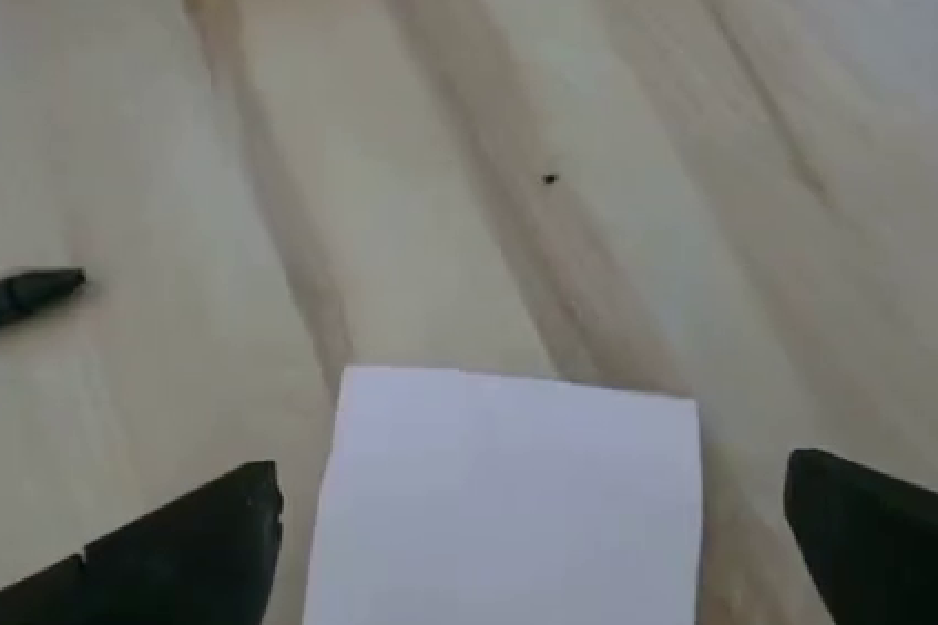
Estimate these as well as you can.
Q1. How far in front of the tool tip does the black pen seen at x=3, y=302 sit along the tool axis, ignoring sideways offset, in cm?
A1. Around 5.9 cm to go.

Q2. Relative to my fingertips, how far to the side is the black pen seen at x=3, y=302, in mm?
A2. 115 mm left or so.

